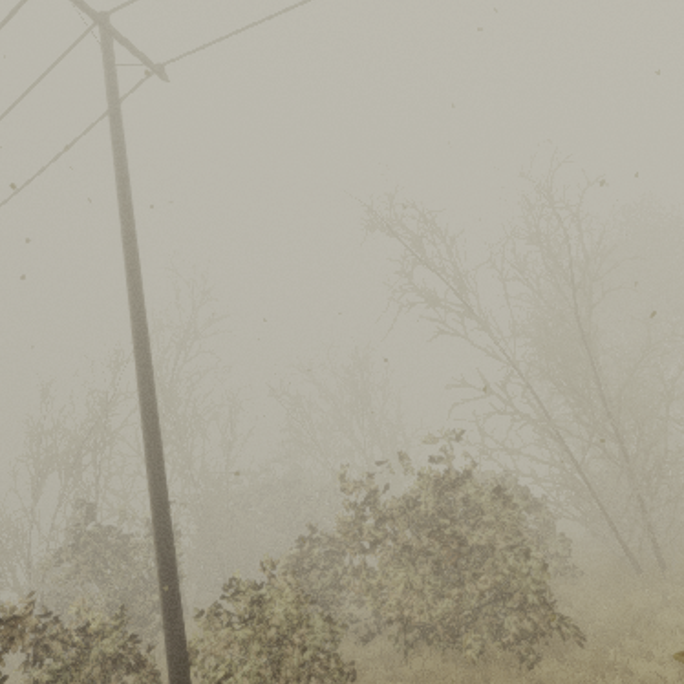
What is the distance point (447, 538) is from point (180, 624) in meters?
4.40

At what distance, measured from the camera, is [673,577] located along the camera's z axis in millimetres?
12513

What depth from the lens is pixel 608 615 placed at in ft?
35.5

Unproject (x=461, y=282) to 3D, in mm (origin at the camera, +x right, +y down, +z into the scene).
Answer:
(3218, -1577, 16259)

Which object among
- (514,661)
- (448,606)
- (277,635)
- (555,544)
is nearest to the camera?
(277,635)

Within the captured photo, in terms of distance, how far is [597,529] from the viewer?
1944cm

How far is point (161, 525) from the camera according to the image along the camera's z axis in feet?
25.9

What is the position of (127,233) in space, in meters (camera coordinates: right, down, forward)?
(-3.46, -1.72, 9.21)

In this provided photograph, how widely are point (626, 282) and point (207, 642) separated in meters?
30.2

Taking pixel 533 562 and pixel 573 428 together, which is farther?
pixel 573 428

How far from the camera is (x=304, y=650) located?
24.5 feet

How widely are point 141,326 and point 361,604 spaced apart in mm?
7724

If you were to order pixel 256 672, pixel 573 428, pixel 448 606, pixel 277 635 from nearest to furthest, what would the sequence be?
pixel 256 672
pixel 277 635
pixel 448 606
pixel 573 428

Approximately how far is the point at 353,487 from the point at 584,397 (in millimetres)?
7220

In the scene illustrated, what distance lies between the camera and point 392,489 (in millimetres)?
25968

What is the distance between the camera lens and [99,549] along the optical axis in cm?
1528

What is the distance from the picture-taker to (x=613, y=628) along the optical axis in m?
9.72

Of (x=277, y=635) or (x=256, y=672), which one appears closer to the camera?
(x=256, y=672)

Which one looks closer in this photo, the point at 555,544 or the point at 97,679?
the point at 97,679

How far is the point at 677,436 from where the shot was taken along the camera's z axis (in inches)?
1265

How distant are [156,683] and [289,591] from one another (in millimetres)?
2301

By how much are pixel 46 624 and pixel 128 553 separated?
28.4ft

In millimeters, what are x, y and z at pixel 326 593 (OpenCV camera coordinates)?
(-350, 5197, 11901)
